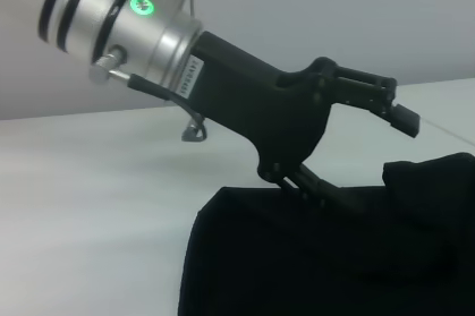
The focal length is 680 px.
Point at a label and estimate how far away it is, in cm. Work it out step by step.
Position in the image: (191, 74)
Edges: (181, 95), (198, 58)
Size in the image = √((198 − 181)² + (95 − 58)²) = 41 px
Physical size ≈ 2.6 cm
Distance = focal length × physical size ÷ size in the image = 680 × 2.6 ÷ 41 = 43.1 cm
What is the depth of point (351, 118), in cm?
71.5
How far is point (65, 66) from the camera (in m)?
0.71
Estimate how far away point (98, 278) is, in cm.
40.9
